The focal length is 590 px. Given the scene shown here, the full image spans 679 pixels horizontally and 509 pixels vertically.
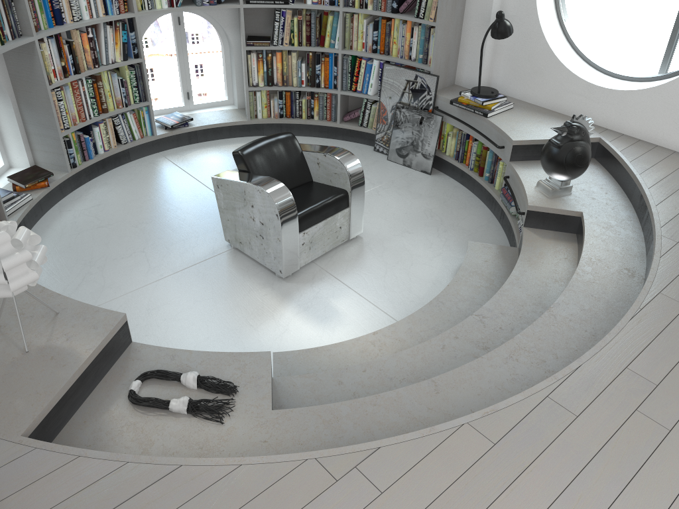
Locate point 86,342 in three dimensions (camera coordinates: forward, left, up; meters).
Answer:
(2.50, 1.08, -0.45)

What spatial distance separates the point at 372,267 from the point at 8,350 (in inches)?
93.5

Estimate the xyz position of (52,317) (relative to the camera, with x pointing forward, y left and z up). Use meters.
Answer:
(2.63, 1.28, -0.36)

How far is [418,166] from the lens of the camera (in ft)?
17.8

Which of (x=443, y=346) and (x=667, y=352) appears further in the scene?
(x=443, y=346)

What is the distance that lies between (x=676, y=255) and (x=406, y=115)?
2.79 m

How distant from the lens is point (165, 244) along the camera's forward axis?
14.3 ft

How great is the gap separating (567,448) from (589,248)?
169cm

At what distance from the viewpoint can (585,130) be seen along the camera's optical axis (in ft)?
12.6

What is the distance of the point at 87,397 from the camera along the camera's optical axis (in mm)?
2476

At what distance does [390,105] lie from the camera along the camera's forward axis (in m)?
5.48

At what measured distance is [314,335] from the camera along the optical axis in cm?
357

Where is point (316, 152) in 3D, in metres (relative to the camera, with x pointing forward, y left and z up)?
(4.27, 0.17, 0.61)

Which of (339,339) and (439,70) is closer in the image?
(339,339)

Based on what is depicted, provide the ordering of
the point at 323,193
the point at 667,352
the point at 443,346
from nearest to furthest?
the point at 667,352 → the point at 443,346 → the point at 323,193

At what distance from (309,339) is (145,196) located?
7.30 feet

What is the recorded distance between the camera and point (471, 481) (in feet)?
6.54

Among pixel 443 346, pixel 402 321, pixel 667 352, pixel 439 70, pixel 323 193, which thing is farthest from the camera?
pixel 439 70

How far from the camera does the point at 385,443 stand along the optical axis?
6.93 ft

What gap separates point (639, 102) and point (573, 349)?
2461mm

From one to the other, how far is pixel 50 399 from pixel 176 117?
3.99m

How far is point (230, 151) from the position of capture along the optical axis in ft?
18.7

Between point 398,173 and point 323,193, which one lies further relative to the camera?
point 398,173
